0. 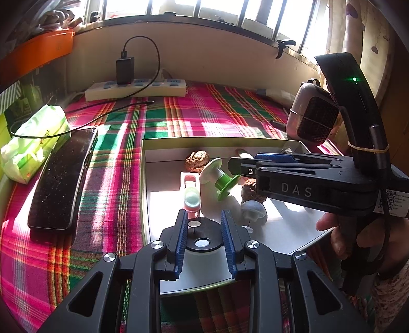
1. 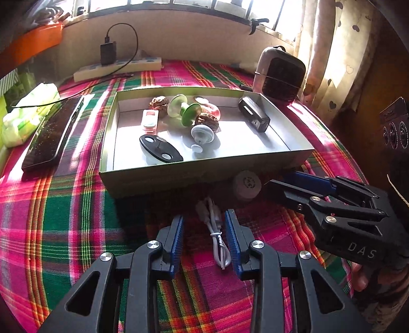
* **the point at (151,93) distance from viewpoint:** 0.202 meters
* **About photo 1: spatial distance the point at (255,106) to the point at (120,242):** 0.251 meters
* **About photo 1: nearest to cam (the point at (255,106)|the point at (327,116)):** the point at (255,106)
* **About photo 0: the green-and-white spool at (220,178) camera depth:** 0.164 meters
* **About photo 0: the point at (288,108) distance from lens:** 0.459 meters
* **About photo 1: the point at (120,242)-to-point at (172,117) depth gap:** 0.110 meters
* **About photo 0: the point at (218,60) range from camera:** 0.427 meters
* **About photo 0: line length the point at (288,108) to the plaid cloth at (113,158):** 0.518 meters
